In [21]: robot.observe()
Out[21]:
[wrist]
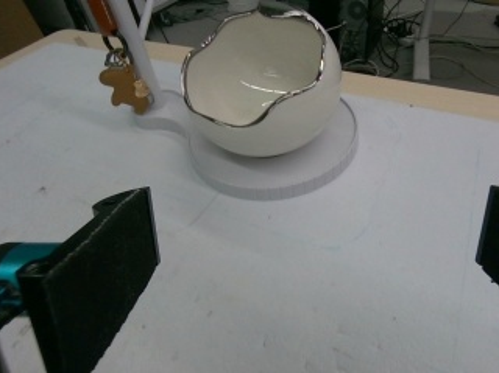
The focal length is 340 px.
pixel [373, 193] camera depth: 276 mm
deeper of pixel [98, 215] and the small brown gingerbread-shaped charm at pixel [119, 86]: The small brown gingerbread-shaped charm at pixel [119, 86]
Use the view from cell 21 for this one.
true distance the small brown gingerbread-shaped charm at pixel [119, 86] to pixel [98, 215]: 315 mm
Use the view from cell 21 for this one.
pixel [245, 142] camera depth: 263 mm
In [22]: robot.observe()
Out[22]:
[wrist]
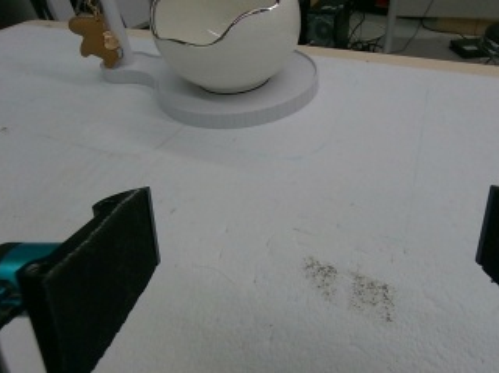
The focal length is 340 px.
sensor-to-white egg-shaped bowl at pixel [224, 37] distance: 261 mm
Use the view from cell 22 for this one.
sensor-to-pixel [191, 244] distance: 212 mm
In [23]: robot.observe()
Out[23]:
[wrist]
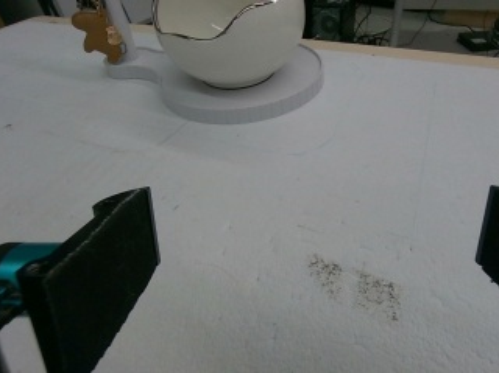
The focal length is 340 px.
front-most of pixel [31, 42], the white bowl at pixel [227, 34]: The white bowl at pixel [227, 34]
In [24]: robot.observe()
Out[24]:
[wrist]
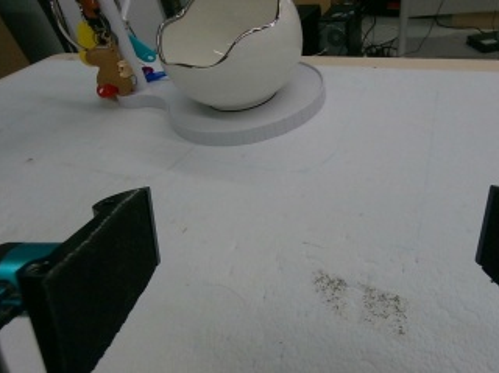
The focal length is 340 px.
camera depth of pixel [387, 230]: 202 mm
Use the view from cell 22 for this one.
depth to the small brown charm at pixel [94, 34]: 368 mm
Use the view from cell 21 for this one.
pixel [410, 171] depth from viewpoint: 285 mm
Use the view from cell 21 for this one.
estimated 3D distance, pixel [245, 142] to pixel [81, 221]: 162 mm
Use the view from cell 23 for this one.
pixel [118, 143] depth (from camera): 298 mm
